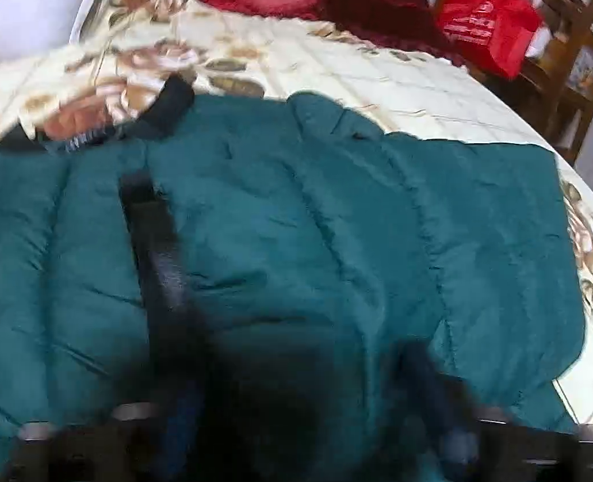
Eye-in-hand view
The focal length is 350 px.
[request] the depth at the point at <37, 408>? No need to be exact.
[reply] The depth is 4 inches.
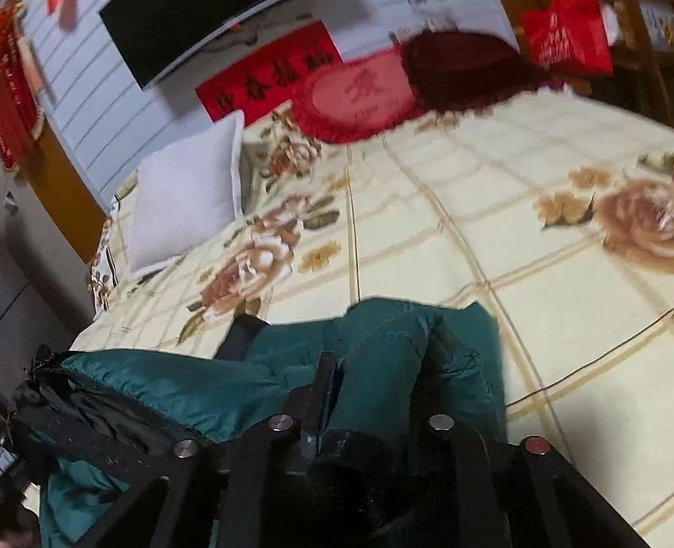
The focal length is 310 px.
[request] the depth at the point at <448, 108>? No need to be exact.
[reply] The depth is 29 inches.
